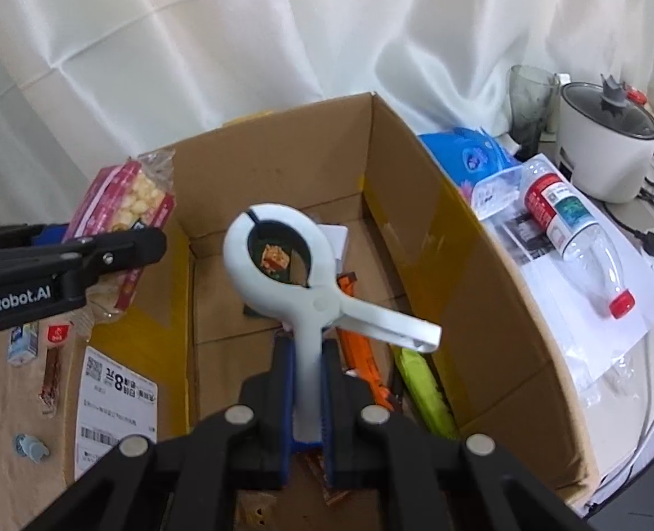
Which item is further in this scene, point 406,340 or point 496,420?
point 496,420

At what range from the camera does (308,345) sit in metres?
0.114

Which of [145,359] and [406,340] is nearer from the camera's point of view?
[406,340]

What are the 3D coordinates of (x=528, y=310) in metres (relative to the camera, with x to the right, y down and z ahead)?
(0.094, 0.021, 0.140)

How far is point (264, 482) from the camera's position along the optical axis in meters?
0.065

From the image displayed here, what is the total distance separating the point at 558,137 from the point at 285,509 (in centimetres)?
55.6

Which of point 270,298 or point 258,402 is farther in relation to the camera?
point 270,298

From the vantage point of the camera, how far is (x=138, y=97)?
27.0cm

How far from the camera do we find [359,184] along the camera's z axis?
362 mm

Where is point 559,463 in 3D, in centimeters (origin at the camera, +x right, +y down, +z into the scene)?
(10.9, 9.1, 11.3)

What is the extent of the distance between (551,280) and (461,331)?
199 millimetres

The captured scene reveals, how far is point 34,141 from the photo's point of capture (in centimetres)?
28.2

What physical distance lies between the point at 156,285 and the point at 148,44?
23.6 centimetres

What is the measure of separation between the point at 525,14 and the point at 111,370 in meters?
0.547

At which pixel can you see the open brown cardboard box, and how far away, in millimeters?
(422, 237), 246 millimeters

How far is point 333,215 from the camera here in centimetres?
38.9

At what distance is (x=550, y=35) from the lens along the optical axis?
35.6cm

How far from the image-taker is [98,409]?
0.518ft
